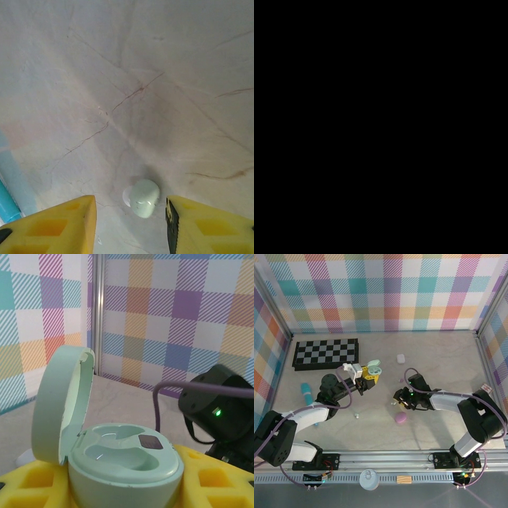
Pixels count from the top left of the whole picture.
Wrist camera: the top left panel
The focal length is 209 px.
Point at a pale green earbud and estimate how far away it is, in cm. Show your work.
Position in the image: (142, 197)
Edges: (132, 185), (154, 207)
Span in pixels = sqrt((154 - 132)**2 + (207 - 185)**2) = 31 px
Physical span ~ 1.6 cm
Depth = focal length * physical span / span in pixels = 209 * 1.6 / 31 = 10.8 cm
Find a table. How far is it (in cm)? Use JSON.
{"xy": [198, 80], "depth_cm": 7.7}
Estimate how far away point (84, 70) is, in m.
0.121
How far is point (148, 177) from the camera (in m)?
0.114
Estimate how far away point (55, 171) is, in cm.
20.7
